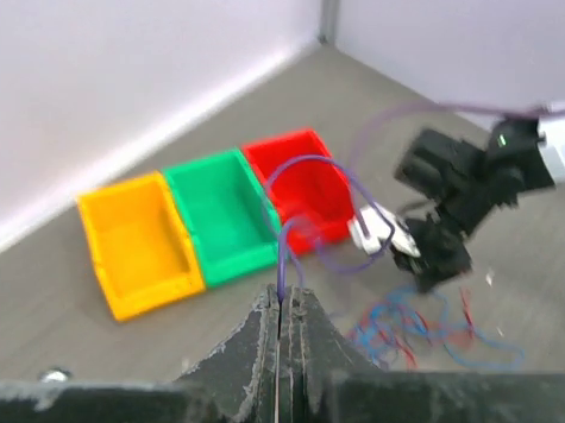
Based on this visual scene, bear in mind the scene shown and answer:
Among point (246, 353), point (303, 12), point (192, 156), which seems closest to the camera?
point (246, 353)

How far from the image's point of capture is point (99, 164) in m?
0.853

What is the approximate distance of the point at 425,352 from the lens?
0.667 m

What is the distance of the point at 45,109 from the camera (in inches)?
28.75

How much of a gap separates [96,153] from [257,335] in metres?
0.811

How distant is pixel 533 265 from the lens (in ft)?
2.485

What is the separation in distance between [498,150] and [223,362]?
0.485 metres

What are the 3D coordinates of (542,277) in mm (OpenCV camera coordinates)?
(386, 98, 746)

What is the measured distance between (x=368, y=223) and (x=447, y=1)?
515mm

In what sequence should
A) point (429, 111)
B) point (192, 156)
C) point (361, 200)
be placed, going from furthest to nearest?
point (429, 111) → point (192, 156) → point (361, 200)

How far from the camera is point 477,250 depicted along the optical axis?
0.774 meters

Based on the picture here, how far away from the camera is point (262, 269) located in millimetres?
745

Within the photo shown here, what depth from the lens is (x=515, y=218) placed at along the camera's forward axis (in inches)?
32.06

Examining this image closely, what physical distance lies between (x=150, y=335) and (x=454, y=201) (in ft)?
1.379

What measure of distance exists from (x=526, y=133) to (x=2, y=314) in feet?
2.229

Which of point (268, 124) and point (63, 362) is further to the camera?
point (268, 124)

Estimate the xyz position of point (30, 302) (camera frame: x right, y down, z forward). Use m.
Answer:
(-0.344, 0.125, 0.705)

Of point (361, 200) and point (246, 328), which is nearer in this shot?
point (246, 328)

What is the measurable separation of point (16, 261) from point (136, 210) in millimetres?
184

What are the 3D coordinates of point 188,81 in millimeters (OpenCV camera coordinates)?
(-164, -228, 912)

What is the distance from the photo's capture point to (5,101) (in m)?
0.678

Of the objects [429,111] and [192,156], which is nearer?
[192,156]

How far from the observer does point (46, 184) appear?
80.0cm
